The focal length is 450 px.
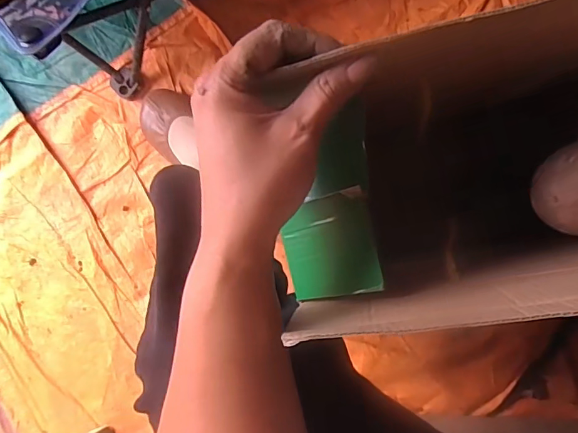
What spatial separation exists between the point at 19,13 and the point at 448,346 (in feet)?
2.237

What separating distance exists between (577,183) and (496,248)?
0.082 metres

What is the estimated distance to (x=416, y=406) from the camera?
2.110ft

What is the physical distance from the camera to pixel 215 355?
8.48 inches

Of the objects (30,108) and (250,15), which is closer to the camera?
(250,15)

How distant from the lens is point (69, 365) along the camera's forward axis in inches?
28.86

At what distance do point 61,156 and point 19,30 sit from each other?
26.7 centimetres

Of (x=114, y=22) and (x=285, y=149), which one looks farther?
(x=114, y=22)

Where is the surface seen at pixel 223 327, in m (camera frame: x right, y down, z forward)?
(-0.031, 0.053, 0.217)

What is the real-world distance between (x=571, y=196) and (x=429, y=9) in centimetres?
45.1

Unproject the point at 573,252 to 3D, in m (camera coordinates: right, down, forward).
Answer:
(0.204, 0.025, 0.315)

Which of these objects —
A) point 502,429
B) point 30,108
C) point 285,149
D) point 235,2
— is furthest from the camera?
point 30,108

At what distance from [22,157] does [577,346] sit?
898mm

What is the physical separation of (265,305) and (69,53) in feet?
2.305

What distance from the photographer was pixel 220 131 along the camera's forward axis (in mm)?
208

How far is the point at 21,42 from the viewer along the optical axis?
1.662 ft

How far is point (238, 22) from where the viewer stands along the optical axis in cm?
67.1

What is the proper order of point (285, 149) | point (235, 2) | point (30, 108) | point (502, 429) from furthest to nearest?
1. point (30, 108)
2. point (235, 2)
3. point (502, 429)
4. point (285, 149)

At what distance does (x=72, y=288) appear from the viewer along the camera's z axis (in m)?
0.734

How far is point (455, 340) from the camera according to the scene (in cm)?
61.5

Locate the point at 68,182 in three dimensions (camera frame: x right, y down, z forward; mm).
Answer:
(-360, -57, 743)

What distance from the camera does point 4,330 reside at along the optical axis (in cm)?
74.8

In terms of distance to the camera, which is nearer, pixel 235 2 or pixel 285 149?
pixel 285 149
